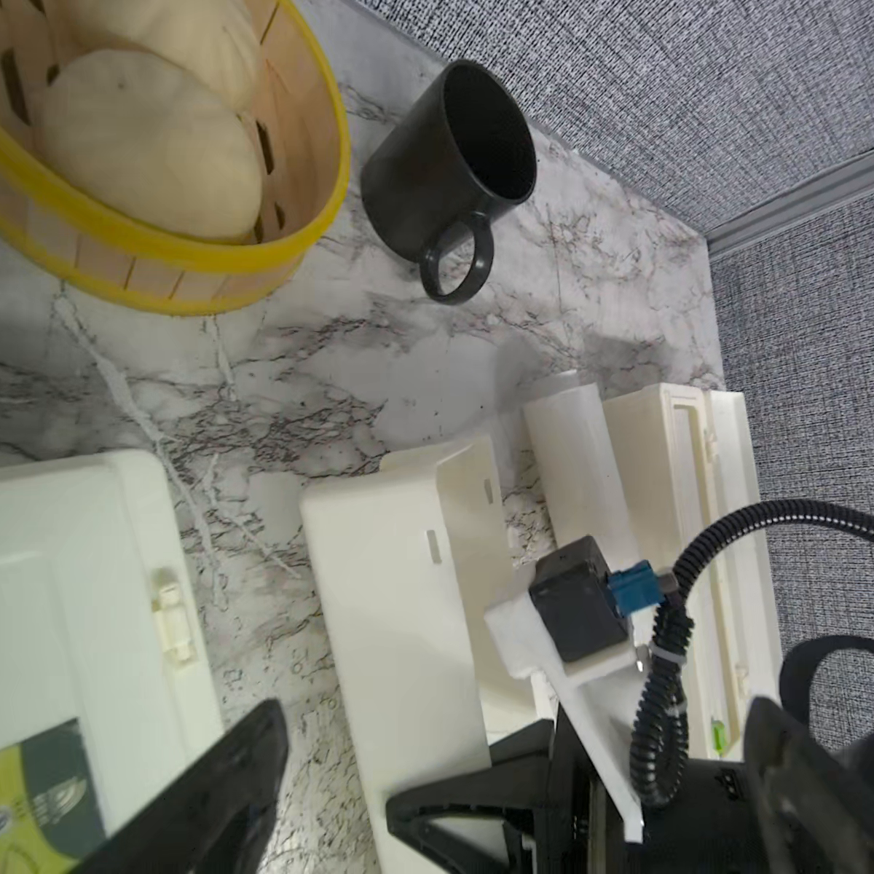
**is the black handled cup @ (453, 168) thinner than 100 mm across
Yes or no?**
Yes.

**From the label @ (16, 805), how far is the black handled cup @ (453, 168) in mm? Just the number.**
300

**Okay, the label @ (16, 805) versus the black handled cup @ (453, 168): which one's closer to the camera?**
label

